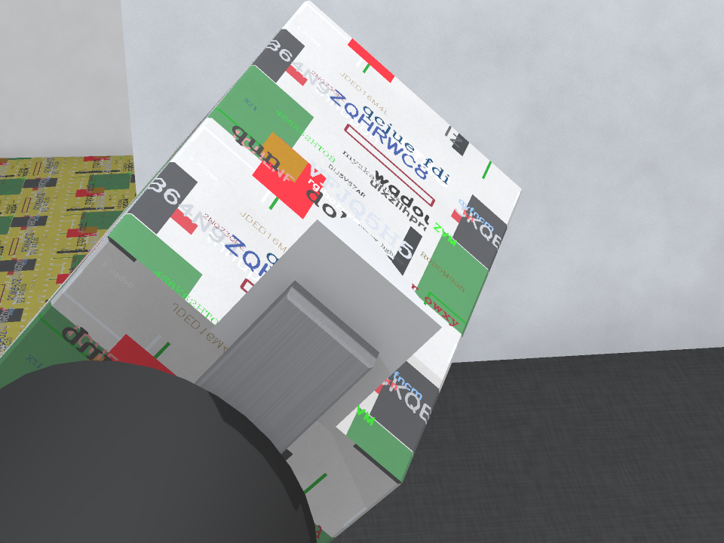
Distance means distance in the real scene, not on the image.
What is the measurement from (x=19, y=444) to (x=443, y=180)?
0.167m

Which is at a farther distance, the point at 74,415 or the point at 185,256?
the point at 185,256

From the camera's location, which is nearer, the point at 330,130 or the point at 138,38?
the point at 330,130

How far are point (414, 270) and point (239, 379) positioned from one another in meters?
0.096

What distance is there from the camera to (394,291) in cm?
26.4

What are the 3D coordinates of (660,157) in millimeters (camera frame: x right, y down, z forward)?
(169, -65, 893)

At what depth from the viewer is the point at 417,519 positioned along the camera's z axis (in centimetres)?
77.6

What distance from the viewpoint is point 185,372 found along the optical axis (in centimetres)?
31.2

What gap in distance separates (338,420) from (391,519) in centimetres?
50.8

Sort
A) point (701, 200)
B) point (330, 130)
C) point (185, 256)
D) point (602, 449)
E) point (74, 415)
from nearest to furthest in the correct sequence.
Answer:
point (74, 415) → point (185, 256) → point (330, 130) → point (602, 449) → point (701, 200)

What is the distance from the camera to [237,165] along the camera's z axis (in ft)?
1.116

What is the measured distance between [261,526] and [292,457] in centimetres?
5.7

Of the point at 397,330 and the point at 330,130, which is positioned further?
the point at 330,130

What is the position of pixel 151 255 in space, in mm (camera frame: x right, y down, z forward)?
(-41, -3, 304)

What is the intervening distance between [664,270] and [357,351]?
68.0 cm

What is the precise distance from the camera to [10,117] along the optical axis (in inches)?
131.24

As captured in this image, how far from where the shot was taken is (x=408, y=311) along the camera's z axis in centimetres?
26.5

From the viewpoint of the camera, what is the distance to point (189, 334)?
0.307m

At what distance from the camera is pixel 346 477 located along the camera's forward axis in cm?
31.4

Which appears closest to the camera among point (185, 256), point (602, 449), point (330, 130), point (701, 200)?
point (185, 256)

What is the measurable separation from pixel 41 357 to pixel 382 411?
0.070 metres

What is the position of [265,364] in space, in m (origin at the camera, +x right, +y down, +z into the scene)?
(-0.016, 0.016, 0.268)

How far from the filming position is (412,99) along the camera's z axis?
406 millimetres
